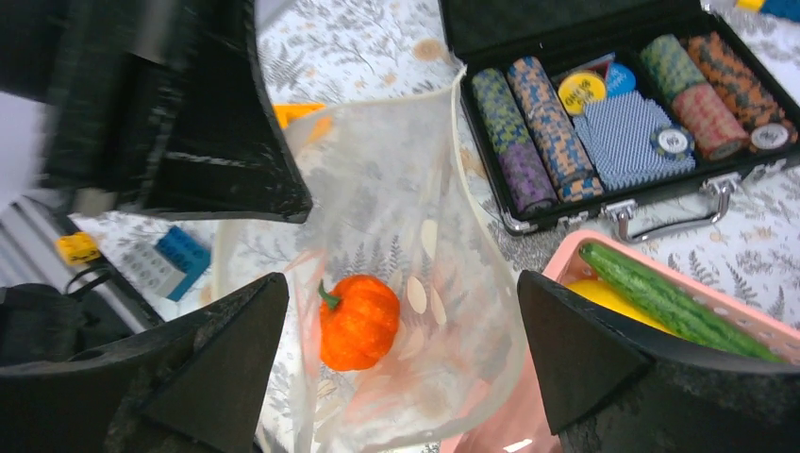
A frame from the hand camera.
Input: In image terms, which way, left or right, should the gripper shift to go from the pumpkin seen at (357, 321) over to the long green pod seen at (665, 297)?
Output: right
Input: Splitting the picture with one vertical line so the long green pod seen at (665, 297) and the pumpkin seen at (357, 321) land on different sides, which side gets the pumpkin seen at (357, 321): right or left?
Output: left
